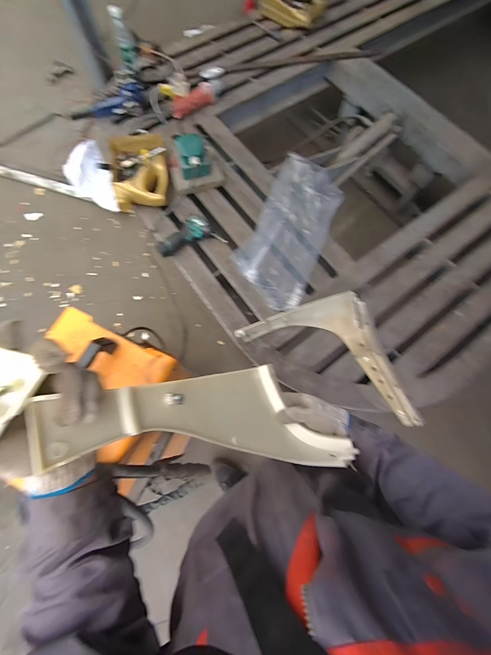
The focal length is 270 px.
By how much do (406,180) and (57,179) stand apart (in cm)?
195.4

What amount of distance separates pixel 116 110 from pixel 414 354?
154.6 centimetres

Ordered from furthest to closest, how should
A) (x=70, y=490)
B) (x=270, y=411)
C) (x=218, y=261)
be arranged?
(x=218, y=261) > (x=270, y=411) > (x=70, y=490)

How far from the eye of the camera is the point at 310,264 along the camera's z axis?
990 millimetres

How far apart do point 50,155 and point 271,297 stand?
2045 millimetres

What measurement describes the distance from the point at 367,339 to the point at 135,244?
4.438 ft

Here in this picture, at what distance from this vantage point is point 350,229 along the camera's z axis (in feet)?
5.90

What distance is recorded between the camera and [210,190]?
1.08m

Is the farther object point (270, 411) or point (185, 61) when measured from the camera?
point (185, 61)

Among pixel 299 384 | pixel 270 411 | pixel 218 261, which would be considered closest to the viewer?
pixel 270 411

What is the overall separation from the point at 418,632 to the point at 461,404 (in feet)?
4.74

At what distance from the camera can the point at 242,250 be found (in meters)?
1.00

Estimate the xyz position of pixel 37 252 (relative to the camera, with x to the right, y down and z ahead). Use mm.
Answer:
(-1215, -441, 1576)

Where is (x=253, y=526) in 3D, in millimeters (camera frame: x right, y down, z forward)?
(10, 236, 332)

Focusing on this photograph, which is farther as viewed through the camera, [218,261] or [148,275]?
[148,275]

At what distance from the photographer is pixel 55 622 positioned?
0.837 feet

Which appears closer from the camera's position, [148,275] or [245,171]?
[245,171]

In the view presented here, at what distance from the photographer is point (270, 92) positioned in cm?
135.5

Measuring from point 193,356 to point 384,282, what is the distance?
94.6 centimetres

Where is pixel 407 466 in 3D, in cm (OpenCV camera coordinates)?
(24.0, 20.4, 41.4)

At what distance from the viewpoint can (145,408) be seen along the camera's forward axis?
0.33 m

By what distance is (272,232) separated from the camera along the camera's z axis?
0.94 m

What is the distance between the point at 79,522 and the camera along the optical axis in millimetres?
271
